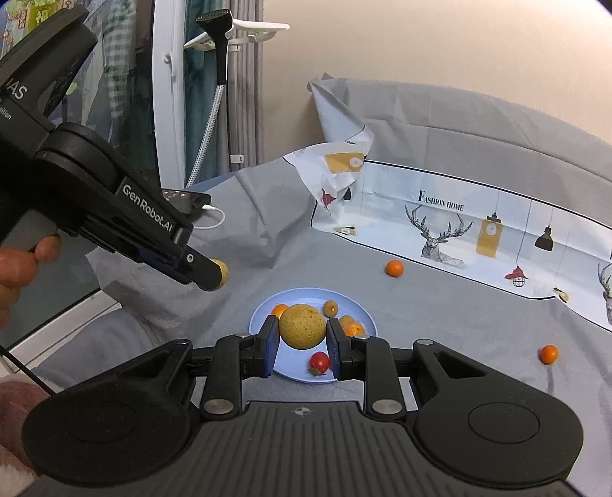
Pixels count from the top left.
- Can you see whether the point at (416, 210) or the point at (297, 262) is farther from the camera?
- My answer is the point at (416, 210).
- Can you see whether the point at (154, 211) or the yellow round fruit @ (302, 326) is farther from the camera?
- My answer is the yellow round fruit @ (302, 326).
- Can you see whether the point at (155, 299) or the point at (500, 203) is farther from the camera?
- My answer is the point at (500, 203).
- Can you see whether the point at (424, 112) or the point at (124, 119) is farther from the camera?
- My answer is the point at (124, 119).
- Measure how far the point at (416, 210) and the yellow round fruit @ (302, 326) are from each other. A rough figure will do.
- I get 0.69 meters.
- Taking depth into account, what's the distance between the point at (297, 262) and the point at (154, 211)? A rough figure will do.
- Around 0.51 meters.
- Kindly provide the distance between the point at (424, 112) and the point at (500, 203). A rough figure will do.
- Close to 0.31 meters.
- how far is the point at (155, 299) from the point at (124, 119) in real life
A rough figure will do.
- Roughly 1.33 meters in a straight line.
